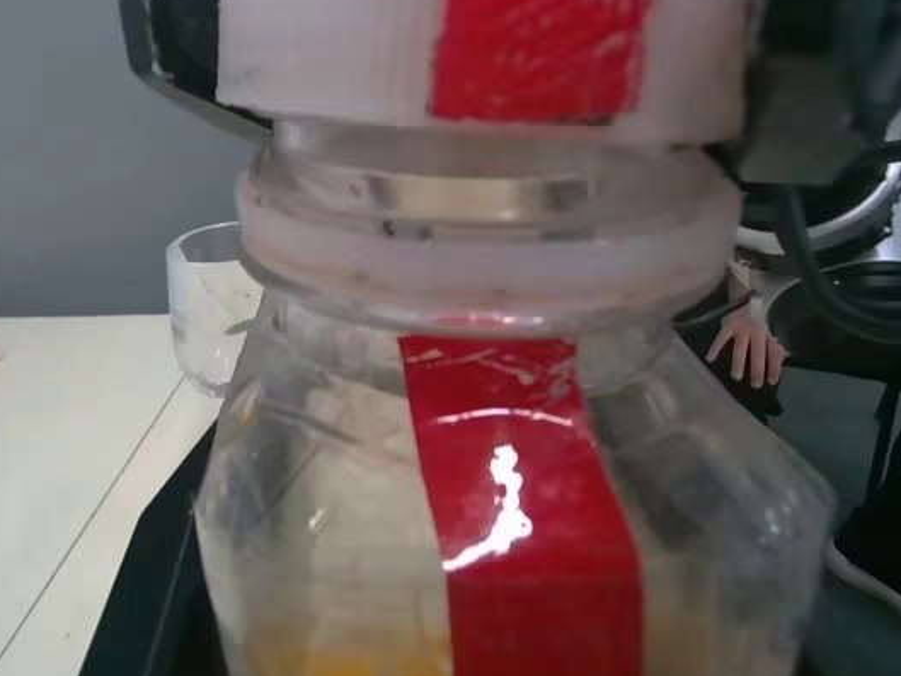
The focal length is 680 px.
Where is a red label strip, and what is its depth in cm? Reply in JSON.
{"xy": [542, 43], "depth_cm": 4.8}
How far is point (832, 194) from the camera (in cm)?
25.4
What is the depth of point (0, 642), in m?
0.319
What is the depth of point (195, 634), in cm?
5.9
